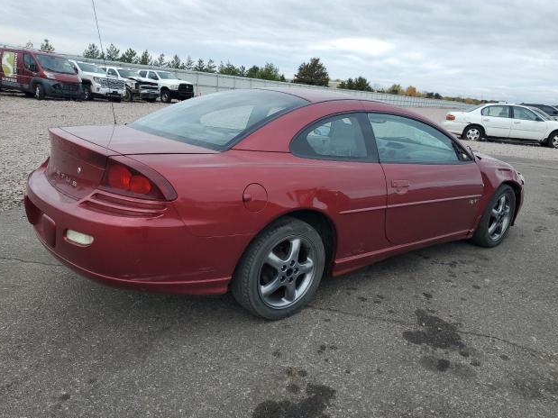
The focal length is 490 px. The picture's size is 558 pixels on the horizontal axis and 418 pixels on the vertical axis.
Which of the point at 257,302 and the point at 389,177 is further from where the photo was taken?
the point at 389,177

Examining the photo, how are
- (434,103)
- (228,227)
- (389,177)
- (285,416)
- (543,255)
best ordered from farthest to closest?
(434,103) → (543,255) → (389,177) → (228,227) → (285,416)

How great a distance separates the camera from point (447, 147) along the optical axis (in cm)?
415

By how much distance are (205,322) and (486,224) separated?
9.54 feet

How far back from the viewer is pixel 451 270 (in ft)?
13.3

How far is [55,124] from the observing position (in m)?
12.4

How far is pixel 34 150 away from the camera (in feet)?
27.0

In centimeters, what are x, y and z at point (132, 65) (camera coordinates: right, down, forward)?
(-974, -953, 3238)

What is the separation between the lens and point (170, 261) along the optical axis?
8.18 ft

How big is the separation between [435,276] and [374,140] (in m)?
1.26

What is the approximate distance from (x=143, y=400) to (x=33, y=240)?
2.42m

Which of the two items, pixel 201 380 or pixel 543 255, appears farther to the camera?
pixel 543 255

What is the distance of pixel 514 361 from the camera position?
8.99 ft

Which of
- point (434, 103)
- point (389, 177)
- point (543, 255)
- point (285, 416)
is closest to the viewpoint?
point (285, 416)

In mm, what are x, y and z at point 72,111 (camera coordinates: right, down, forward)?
(-6779, -3212, 16050)

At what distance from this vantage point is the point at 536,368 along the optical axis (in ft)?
8.81

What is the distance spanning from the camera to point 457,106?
66.7 meters

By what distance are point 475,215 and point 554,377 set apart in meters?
1.99

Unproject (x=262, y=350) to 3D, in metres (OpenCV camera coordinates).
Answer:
(-0.09, 0.78, 2.70)

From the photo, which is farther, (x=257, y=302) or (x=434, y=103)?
(x=434, y=103)

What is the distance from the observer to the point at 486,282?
12.7ft

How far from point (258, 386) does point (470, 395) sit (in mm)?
1043

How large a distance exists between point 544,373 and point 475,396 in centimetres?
52
